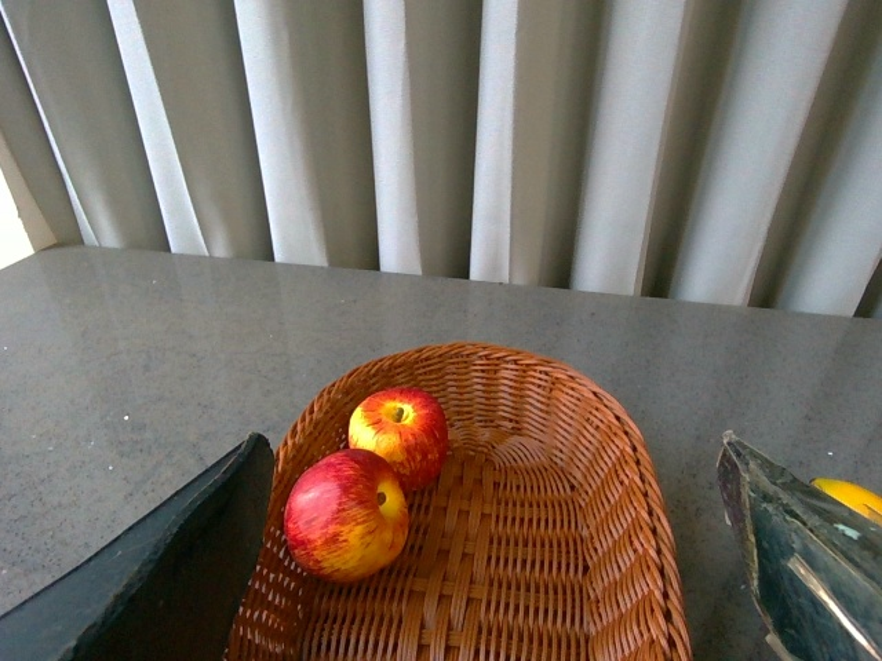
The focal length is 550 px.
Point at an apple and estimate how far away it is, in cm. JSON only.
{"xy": [347, 519], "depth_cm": 29.0}
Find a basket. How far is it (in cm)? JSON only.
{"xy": [538, 557], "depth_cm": 34.1}
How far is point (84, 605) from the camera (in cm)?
6.0
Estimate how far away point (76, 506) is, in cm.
40.0
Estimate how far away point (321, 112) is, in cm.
64.0
